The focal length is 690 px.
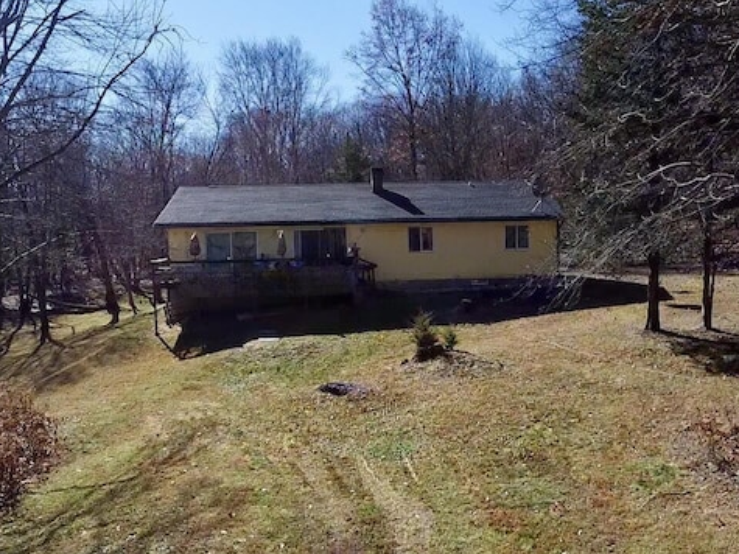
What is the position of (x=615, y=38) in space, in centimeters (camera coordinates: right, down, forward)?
(279, -272, 791)

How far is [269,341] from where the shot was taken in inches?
725

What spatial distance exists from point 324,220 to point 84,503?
48.9 feet

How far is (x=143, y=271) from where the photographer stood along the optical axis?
126 ft

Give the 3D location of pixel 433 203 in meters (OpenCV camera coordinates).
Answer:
(2.27, -2.63, 24.61)

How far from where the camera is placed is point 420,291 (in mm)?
23595

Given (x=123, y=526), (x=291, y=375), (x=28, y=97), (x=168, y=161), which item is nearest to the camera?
(x=123, y=526)

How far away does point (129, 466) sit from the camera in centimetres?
1028

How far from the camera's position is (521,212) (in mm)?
23550

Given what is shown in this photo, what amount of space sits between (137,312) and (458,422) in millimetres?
21418

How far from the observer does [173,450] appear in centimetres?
1077

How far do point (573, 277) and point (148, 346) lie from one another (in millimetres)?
14160

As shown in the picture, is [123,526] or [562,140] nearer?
[123,526]

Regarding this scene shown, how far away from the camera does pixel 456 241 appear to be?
23745 millimetres

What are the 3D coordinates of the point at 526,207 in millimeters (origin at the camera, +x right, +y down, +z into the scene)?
(5439, -2399, 24008)

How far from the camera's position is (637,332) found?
15.8m

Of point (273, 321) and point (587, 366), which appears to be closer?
point (587, 366)

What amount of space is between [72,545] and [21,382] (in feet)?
46.3

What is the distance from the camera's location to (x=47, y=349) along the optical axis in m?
24.3

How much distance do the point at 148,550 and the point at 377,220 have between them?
54.3ft

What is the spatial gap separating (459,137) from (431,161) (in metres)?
2.13

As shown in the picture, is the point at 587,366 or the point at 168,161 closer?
the point at 587,366

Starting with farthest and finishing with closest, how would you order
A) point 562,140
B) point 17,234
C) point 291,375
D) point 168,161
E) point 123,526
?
point 168,161 > point 17,234 > point 291,375 > point 562,140 > point 123,526
